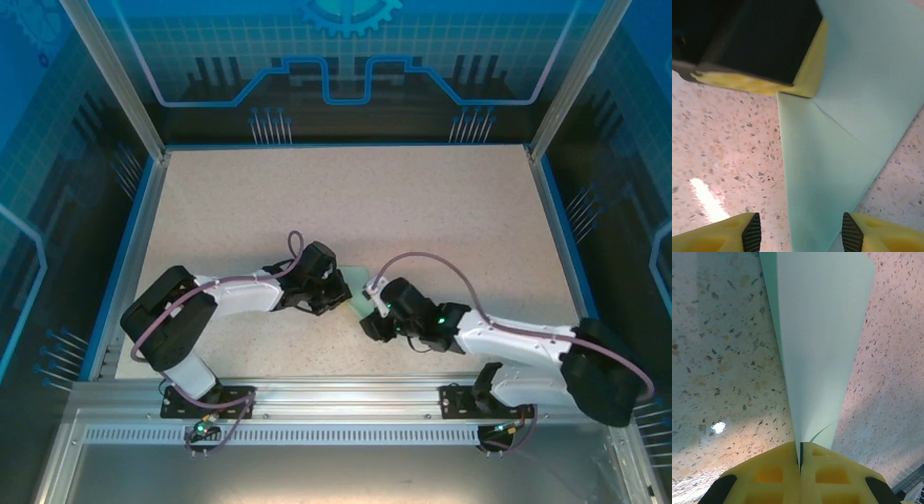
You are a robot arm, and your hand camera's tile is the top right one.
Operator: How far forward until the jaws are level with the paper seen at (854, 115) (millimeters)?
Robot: 81
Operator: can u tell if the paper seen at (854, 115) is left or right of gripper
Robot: right
